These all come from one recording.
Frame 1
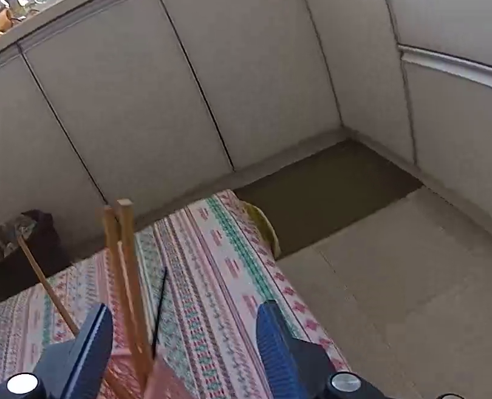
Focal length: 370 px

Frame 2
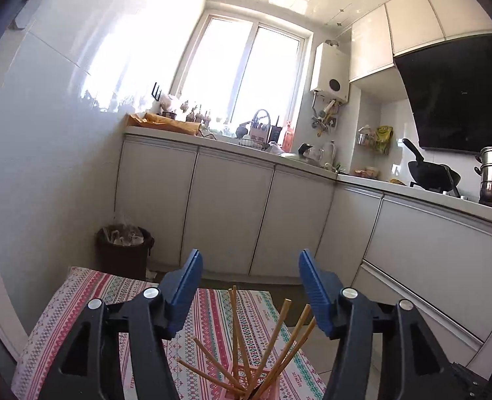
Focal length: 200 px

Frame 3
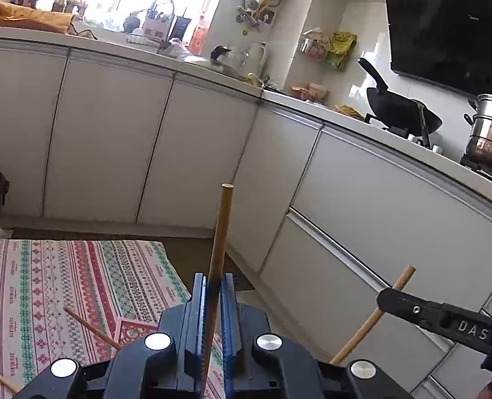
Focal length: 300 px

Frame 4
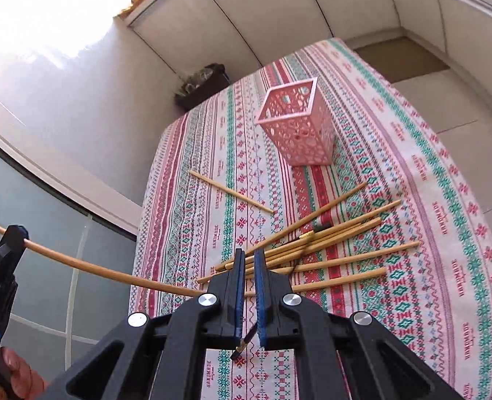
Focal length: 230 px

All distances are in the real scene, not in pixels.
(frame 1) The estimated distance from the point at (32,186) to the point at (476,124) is 113 cm.
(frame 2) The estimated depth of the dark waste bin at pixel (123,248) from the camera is 68 cm.
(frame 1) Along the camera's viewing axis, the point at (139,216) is 113 cm out.
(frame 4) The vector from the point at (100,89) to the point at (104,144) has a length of 22 cm.
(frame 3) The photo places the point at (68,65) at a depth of 79 cm.
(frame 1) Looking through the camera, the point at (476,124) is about 61 cm away.
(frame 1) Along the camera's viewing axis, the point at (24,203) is 99 cm out.
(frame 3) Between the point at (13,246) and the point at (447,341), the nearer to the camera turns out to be the point at (13,246).
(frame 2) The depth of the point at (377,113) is 134 cm.
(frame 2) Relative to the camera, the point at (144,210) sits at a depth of 93 cm.
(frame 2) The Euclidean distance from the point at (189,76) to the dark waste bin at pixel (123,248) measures 142 cm.
